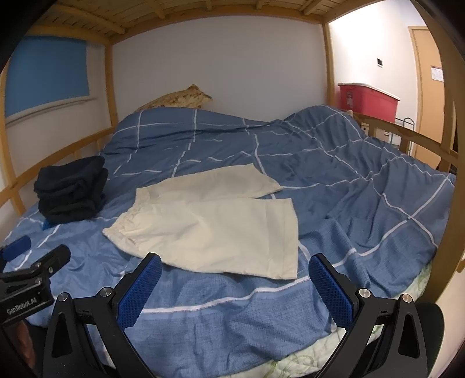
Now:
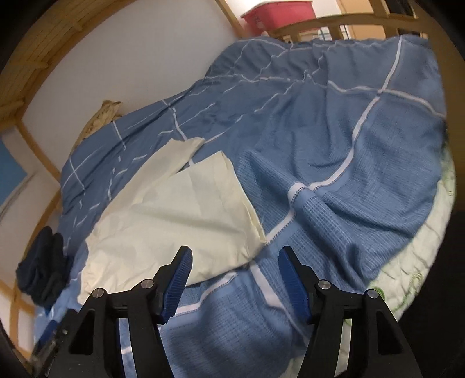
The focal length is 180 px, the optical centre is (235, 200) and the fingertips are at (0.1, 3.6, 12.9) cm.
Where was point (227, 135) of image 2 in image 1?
[304, 193]
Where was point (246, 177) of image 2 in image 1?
[326, 233]
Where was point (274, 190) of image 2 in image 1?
[340, 246]
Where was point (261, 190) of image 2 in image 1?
[331, 243]
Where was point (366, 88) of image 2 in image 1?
[403, 211]
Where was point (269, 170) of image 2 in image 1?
[343, 236]
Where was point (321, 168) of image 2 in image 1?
[360, 246]
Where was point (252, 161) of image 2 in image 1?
[334, 226]
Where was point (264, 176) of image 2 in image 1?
[338, 237]
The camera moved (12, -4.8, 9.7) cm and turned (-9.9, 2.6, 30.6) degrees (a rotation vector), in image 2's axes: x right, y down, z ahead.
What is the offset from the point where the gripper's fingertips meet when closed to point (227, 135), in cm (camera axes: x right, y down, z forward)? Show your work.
In image 1: (304, 193)
Lens distortion: too large to triangulate
Estimated depth ≈ 33.0 cm
Right of the camera ≈ -1.5 cm
Down from the camera ≈ -12.3 cm
Offset = (right, down, depth) - fingertips = (-1.5, -12.3, 33.0) - (0.1, 3.6, 12.9) = (-1.6, -15.9, 20.1) cm
Would closing now pinch that exact spot? no
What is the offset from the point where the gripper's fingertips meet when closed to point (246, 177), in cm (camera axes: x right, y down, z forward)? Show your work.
In image 1: (326, 233)
Lens distortion: too large to triangulate
Estimated depth ≈ 16.7 cm
Right of the camera = (x - centre x) · depth / focal length = (246 - 235) · 16.7 / 180 = 1.0 cm
Down from the camera = (y - centre y) · depth / focal length = (177 - 200) · 16.7 / 180 = -2.1 cm
Offset = (right, down, depth) - fingertips = (1.0, -2.1, 16.7) - (0.1, 3.6, 12.9) = (0.9, -5.7, 3.8) cm
Would closing now pinch that exact spot? no
